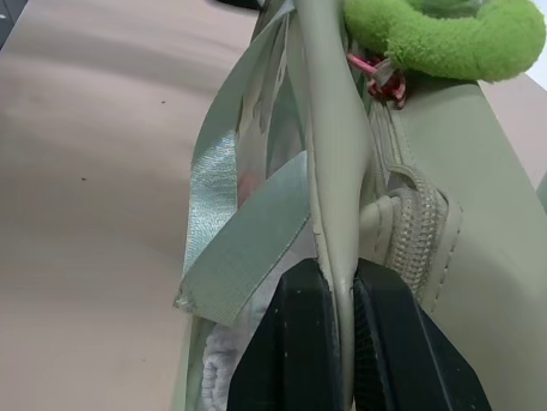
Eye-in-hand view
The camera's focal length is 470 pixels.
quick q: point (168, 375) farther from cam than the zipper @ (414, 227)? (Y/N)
Y
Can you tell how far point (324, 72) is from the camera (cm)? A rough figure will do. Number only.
13
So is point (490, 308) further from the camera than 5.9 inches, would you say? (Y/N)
N
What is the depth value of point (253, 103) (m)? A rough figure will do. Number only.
0.21
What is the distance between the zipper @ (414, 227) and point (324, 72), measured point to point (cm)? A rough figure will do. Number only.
5
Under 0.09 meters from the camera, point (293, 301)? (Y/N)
Y
